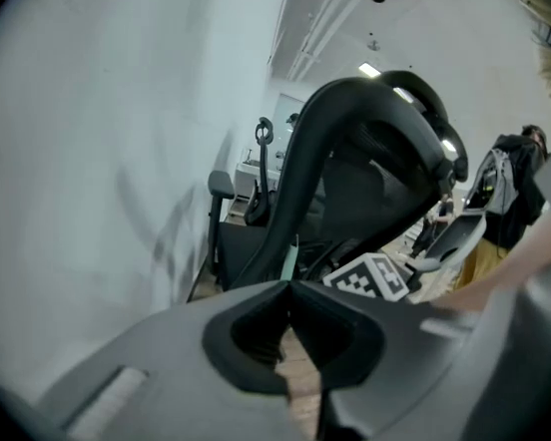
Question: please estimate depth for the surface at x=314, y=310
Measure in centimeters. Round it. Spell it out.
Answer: eight centimetres

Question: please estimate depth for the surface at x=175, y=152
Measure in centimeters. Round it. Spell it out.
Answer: thirty-three centimetres

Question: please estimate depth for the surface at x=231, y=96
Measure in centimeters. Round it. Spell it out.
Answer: sixty-one centimetres

